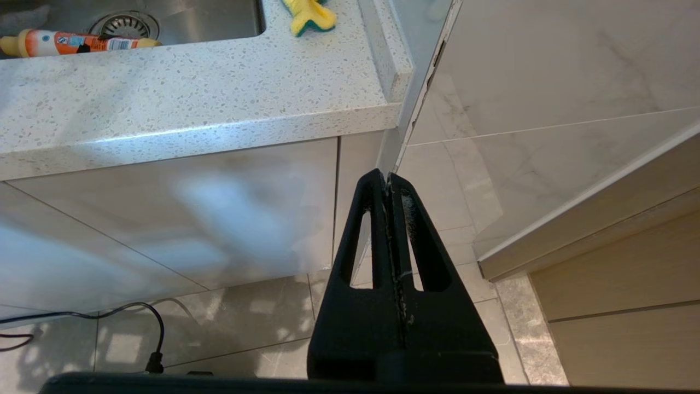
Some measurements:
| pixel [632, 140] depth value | 47 centimetres |
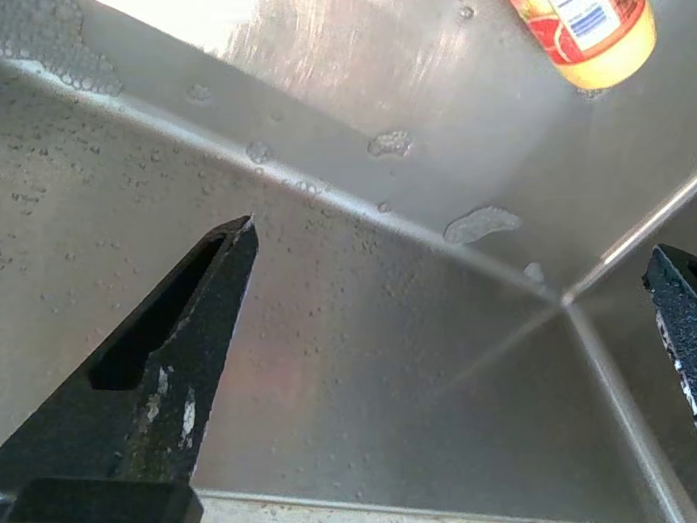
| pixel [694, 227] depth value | 38 centimetres |
